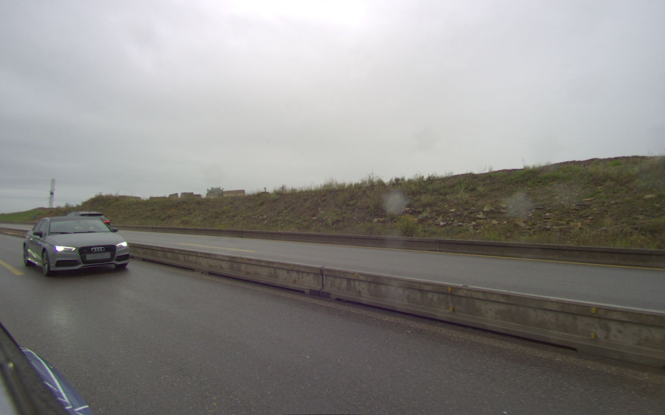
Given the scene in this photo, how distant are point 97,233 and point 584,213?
19616 millimetres

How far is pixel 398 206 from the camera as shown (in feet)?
78.2

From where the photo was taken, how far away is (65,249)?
8.58m

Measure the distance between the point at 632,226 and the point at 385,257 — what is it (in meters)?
10.1

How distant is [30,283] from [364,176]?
23438 millimetres

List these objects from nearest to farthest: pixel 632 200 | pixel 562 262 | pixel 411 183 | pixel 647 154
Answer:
pixel 562 262 < pixel 632 200 < pixel 647 154 < pixel 411 183

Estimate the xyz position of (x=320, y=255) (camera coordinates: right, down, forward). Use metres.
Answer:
(-0.24, 1.63, 11.86)

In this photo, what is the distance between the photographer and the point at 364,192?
27718mm

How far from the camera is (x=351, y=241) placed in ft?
49.5

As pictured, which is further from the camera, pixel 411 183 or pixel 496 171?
pixel 411 183

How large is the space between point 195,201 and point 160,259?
34170 millimetres

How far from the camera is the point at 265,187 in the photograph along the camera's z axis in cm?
3639

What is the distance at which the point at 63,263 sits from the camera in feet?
28.5

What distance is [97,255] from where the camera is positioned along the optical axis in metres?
9.05

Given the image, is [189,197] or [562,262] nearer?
[562,262]

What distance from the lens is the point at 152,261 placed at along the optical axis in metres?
10.4

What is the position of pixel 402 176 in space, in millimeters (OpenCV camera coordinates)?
(5899, -2234, 26954)

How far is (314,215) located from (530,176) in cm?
1525

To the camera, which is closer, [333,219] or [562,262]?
[562,262]

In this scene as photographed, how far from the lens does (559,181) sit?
760 inches

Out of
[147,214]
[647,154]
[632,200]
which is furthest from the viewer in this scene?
[147,214]

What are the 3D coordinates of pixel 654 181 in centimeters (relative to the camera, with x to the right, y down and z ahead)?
(1522, -111, 1609)

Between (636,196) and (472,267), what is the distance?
12826 millimetres
